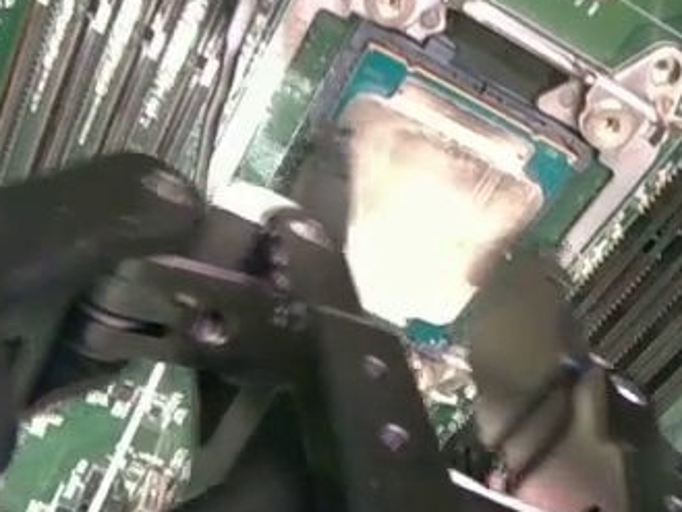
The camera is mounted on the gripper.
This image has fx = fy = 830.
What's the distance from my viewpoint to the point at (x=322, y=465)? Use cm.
The camera is 7.6 cm from the point at (x=322, y=465).
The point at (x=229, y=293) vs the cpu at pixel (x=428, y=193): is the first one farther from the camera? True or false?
False.
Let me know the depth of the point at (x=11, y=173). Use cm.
The point at (x=11, y=173) sits about 16.4 cm away.
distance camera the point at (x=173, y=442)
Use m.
Depth: 0.209 m.
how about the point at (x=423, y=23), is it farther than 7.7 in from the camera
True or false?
False.
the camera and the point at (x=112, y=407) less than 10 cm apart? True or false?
False.
